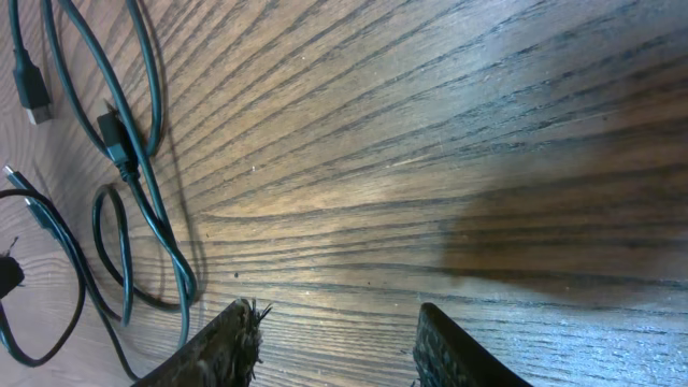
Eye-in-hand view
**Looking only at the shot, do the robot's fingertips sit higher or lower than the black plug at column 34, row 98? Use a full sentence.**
In the shot, the robot's fingertips appear lower than the black plug at column 34, row 98.

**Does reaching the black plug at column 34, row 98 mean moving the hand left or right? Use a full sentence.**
The black plug at column 34, row 98 is positioned to the gripper's left.

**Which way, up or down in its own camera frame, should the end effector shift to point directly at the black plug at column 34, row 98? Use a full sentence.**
Pointing the TCP at the black plug at column 34, row 98 means moving it in the image up.

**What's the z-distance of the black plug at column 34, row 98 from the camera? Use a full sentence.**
The distance from the camera to the black plug at column 34, row 98 is 22.6cm.

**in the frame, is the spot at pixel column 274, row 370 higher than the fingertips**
No.

